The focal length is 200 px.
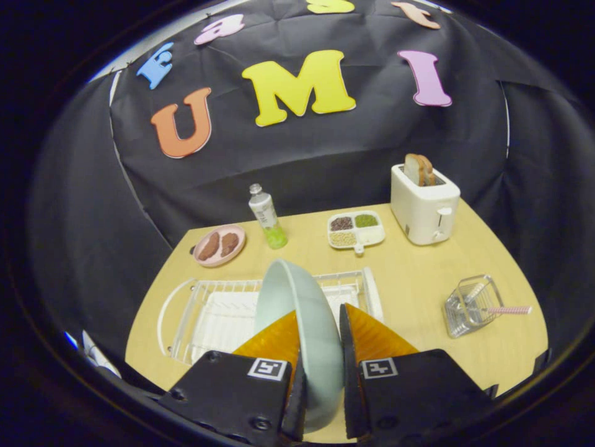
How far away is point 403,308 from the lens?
0.312 meters

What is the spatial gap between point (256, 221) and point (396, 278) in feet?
1.876

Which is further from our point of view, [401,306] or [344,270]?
[344,270]

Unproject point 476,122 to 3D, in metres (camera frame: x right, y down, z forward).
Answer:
(0.673, -0.477, 0.428)

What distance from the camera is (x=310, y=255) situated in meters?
0.528

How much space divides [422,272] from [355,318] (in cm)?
36.0

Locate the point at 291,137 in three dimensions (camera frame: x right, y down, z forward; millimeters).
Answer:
(-29, -326, 608)

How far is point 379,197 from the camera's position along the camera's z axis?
710 millimetres

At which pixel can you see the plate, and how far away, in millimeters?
(304, 321), 98 millimeters

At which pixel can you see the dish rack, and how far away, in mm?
[210,310], 415 mm

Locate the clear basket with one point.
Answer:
(470,304)

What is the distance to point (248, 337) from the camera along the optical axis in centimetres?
33.5

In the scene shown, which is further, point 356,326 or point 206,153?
point 206,153

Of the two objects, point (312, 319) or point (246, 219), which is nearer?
point (312, 319)

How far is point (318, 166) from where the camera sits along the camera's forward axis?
2.176 feet

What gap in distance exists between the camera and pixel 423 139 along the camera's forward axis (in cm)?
54.5

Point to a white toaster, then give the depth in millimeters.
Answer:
[424,208], 383 millimeters

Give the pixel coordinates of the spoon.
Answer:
[504,310]

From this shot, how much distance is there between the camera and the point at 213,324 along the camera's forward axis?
377 millimetres

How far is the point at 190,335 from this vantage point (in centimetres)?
35.0

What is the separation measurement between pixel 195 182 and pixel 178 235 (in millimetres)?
369

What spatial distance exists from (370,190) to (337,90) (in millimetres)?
433

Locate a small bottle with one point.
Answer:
(267, 217)
